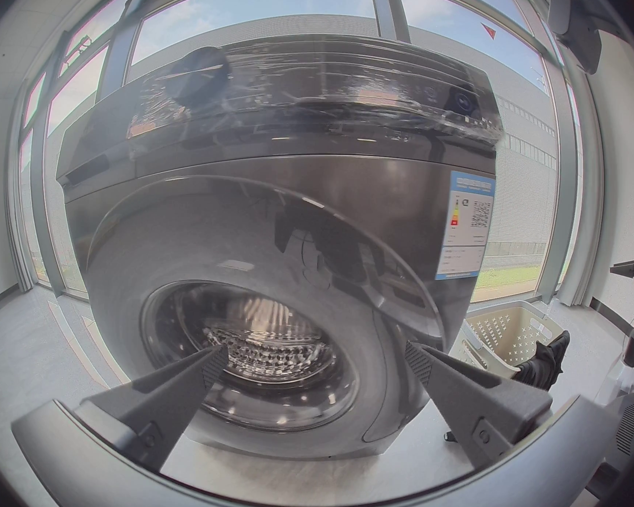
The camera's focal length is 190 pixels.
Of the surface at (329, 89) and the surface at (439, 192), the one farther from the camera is the surface at (439, 192).
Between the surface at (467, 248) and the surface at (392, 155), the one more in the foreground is the surface at (392, 155).
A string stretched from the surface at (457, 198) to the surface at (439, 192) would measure 21 millimeters.
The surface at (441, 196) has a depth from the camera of 144 millimeters.
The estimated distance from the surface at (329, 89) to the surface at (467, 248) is 187 millimeters.
